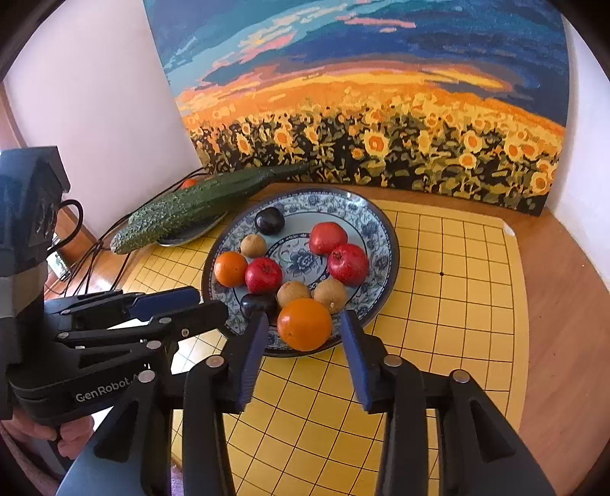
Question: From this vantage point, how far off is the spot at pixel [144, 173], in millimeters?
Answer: 357 mm.

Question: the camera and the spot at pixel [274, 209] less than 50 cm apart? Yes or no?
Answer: Yes.

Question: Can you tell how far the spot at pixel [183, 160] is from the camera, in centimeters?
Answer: 37.1 cm.

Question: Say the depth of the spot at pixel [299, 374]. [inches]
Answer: 6.0 in.

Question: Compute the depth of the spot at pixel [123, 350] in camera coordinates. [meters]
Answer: 0.071 m.

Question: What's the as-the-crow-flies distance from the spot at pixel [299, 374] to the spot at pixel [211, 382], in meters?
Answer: 0.100 m.

